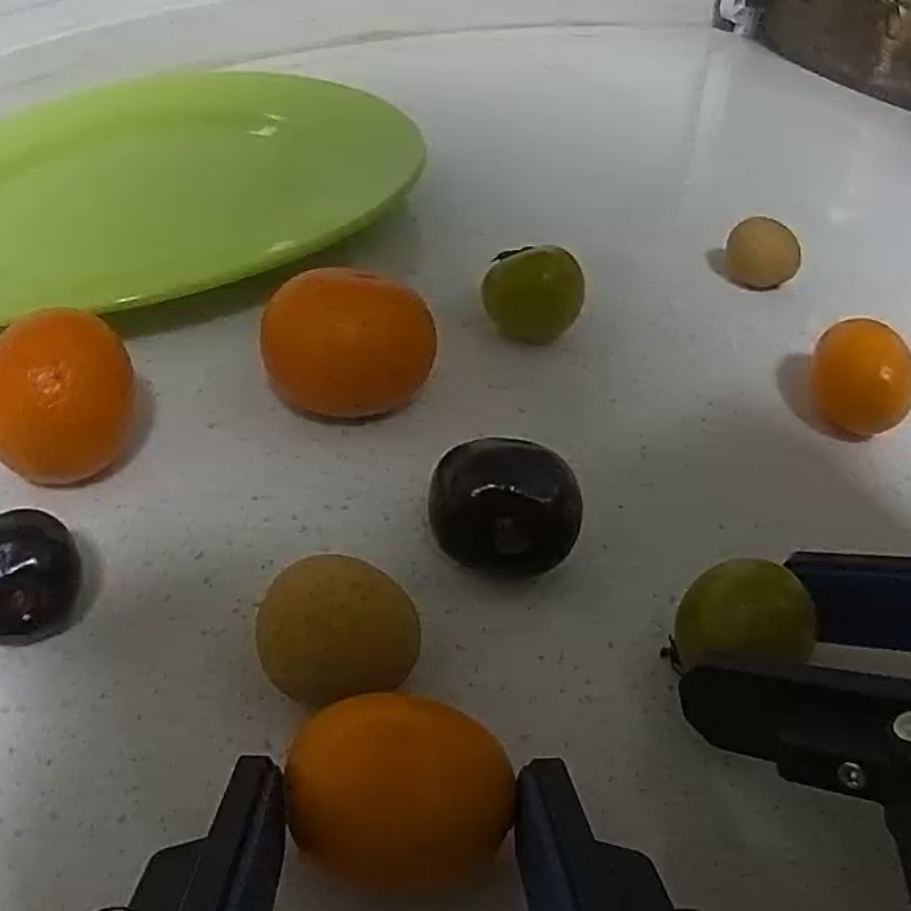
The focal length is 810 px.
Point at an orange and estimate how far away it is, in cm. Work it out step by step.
Position in the image: (396, 789)
Opposite edges: (287, 792), (512, 792)
Size in pixels = 512 − 287 = 225 px
True size ≈ 3.2 cm
Distance from the camera = focal length × true size ÷ size in pixels = 810 × 3.2 ÷ 225 = 11.5 cm
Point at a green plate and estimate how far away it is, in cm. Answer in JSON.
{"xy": [170, 183], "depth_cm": 27.5}
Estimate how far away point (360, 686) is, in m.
0.134
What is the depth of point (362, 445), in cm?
19.0
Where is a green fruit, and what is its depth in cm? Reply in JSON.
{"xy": [536, 285], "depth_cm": 20.4}
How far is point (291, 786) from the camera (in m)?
0.113
